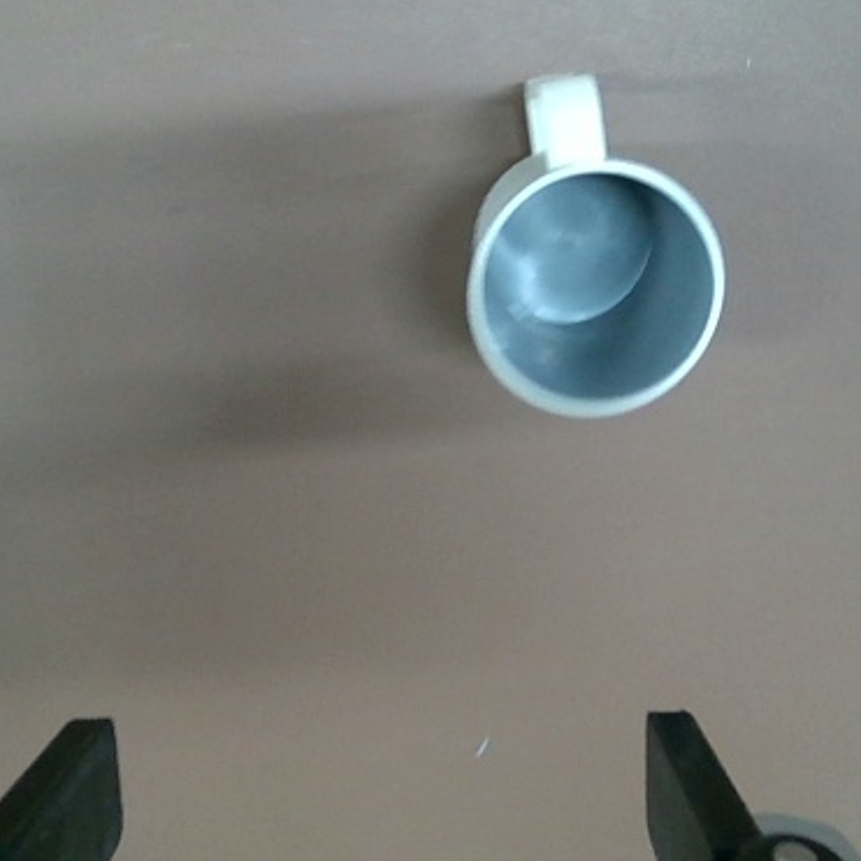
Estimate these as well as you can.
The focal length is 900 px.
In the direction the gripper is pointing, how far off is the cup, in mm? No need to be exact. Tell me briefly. 229 millimetres more.
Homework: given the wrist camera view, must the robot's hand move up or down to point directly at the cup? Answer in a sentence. Shift up.
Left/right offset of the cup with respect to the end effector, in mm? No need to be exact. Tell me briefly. Looks like 77 millimetres right.
